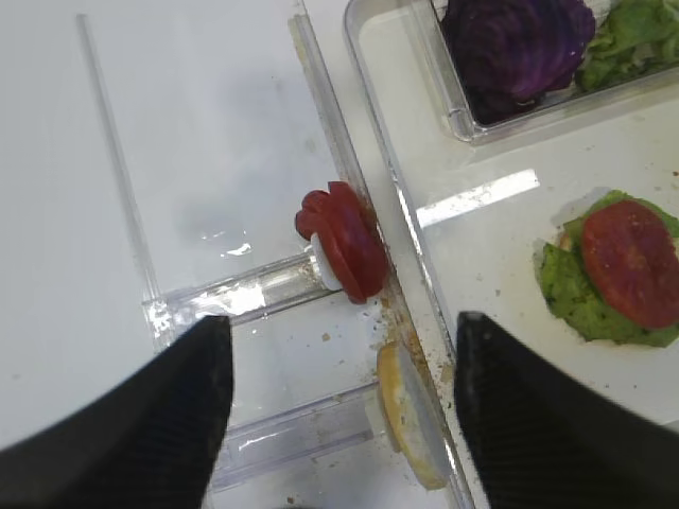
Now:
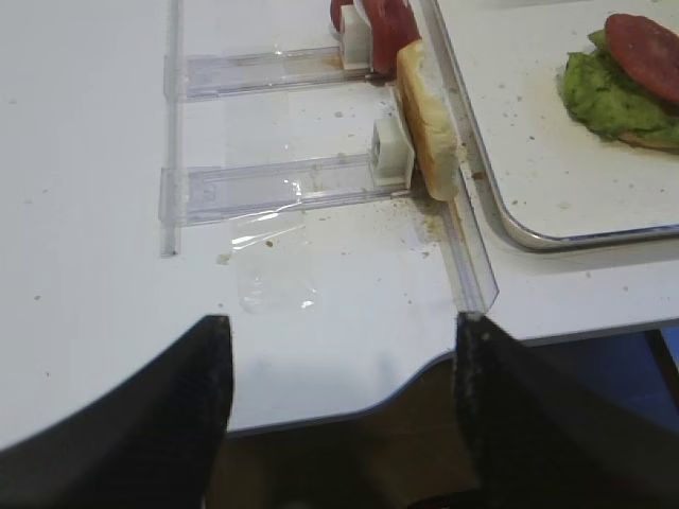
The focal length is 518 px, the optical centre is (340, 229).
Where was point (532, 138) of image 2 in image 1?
hidden
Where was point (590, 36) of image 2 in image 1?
[568, 225]
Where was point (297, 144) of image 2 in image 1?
[293, 383]
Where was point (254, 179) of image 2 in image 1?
[262, 431]
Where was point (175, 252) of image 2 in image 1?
out of view
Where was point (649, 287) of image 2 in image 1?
hidden
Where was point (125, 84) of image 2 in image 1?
[114, 336]
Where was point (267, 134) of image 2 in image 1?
[263, 374]
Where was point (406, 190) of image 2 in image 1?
hidden
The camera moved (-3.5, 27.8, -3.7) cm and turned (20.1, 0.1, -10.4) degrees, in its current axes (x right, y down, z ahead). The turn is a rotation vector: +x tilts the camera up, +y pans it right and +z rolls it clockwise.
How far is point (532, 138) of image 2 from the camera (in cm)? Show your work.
Match in image 1: hidden, so can't triangulate
Depth ≈ 34.8 cm
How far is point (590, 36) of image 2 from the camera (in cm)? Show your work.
Match in image 1: (568, 225)
Lens distortion: small
With the camera's turn undone = (568, 225) rotated by (-20.1, -0.1, 10.4) degrees = (564, 459)
Parallax in y = 459 - 36 = 423 px
Pixels from centre = 459 - 229 = 230 px
Depth = (focal length · move down - pixels from centre · move ahead) / parallax = (518 · 27.8 - 230 · (-3.7)) / 423 = (14400.4 - (-851)) / 423 = 15251.4 / 423 = 36.1 cm
